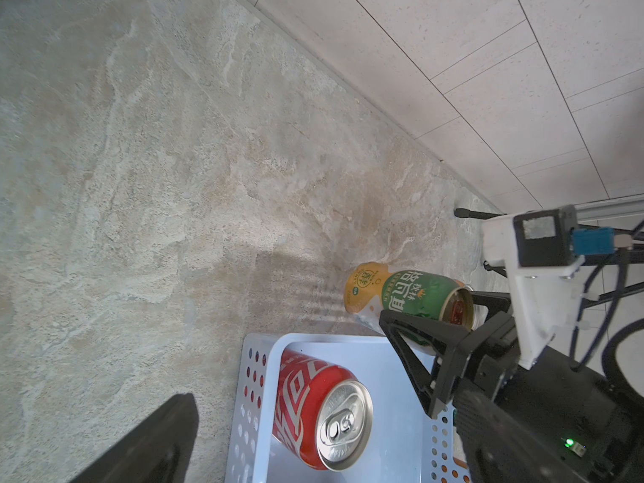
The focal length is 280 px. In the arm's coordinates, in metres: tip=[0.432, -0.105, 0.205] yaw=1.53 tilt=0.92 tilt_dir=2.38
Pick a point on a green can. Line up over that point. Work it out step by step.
Green can: at (407, 297)
Where the gripper would land: (180, 339)
Gap right in the image ≈ 0.148 m
Gap up in the image ≈ 0.031 m
Image right, in the arm's axes = (cos(yaw), sin(yaw)) = (cos(1.53), sin(1.53)) = (0.041, 0.999)
Image up, in the arm's axes = (-sin(yaw), cos(yaw)) = (-0.999, 0.041)
Move = gap right × image right + gap up × image up = 0.148 × (0.041, 0.999) + 0.031 × (-0.999, 0.041) = (-0.025, 0.149) m
Target = tip + move = (0.432, -0.105) + (-0.025, 0.149) = (0.407, 0.044) m
Distance to move = √((-0.025)² + 0.149²) = 0.151 m
Lined up already (within 0.02 m)? 0.151 ≥ 0.02, so no
